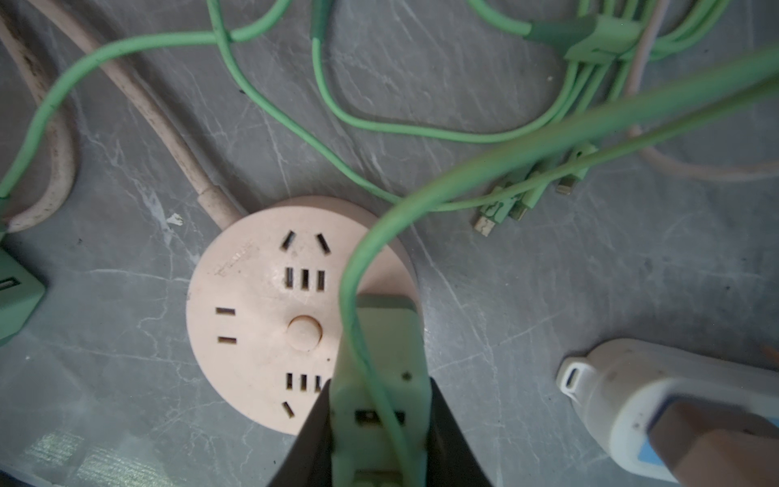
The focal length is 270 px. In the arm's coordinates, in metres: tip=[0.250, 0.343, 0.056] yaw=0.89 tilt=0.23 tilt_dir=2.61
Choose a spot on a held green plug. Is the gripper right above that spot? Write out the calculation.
Held green plug: at (379, 350)
Going straight down, the gripper lands at: (382, 393)
Gap right in the image ~ -0.001 m
Gap up in the image ~ 0.025 m
Image right, in the arm's axes = (cos(yaw), sin(yaw)) = (cos(0.89), sin(0.89)) = (0.629, 0.777)
Image up, in the arm's axes = (-sin(yaw), cos(yaw)) = (-0.777, 0.629)
Move = gap right * image right + gap up * image up = -0.001 * (0.629, 0.777) + 0.025 * (-0.777, 0.629) = (-0.020, 0.015) m
Goal = tip + move = (0.250, 0.343) + (-0.020, 0.015) = (0.230, 0.358) m
Distance to move = sqrt((-0.020)**2 + 0.015**2) = 0.025 m
Lined up (within 0.02 m)? 0.025 >= 0.02, so no
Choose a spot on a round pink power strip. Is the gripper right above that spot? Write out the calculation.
Round pink power strip: at (261, 329)
Going straight down, the gripper lands at: (382, 393)
Gap right in the image ~ -0.052 m
Gap up in the image ~ 0.010 m
Image right, in the arm's axes = (cos(yaw), sin(yaw)) = (cos(0.89), sin(0.89)) = (0.629, 0.777)
Image up, in the arm's axes = (-sin(yaw), cos(yaw)) = (-0.777, 0.629)
Move = gap right * image right + gap up * image up = -0.052 * (0.629, 0.777) + 0.010 * (-0.777, 0.629) = (-0.040, -0.034) m
Goal = tip + move = (0.250, 0.343) + (-0.040, -0.034) = (0.210, 0.309) m
Distance to move = sqrt((-0.040)**2 + (-0.034)**2) = 0.052 m
Lined up (within 0.02 m)? 0.052 >= 0.02, so no
